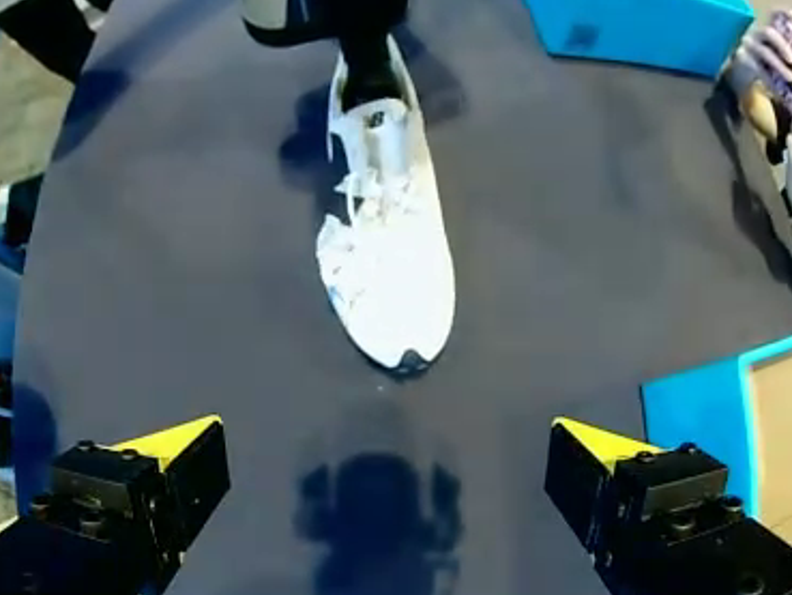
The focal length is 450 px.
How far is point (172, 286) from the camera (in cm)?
39.6
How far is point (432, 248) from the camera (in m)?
0.341
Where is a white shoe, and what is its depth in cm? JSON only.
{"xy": [385, 258], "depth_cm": 33.1}
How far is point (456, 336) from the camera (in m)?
0.387
